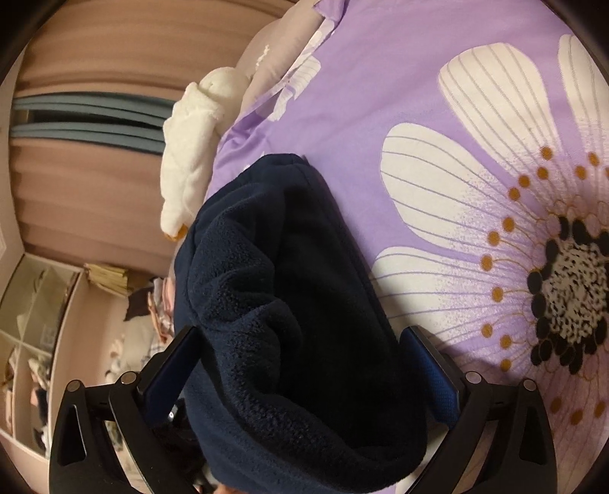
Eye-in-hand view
If you measured straight from the spot at pixel (154, 154) to the spot at pixel (131, 224) with a ruler, what would you get (centimetres)?
55.0 cm

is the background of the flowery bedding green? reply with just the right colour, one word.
purple

What is the distance between the camera and the cover located at (437, 95) (centimetres)?
8.7 cm

How far is the spot at pixel (182, 110) located from the cover located at (437, 95) (centimetres)?
61.4 cm

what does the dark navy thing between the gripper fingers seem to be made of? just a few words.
soft fleece fabric

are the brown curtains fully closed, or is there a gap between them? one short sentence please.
there's a gap between the brown parts, with a blue-green strip showing.

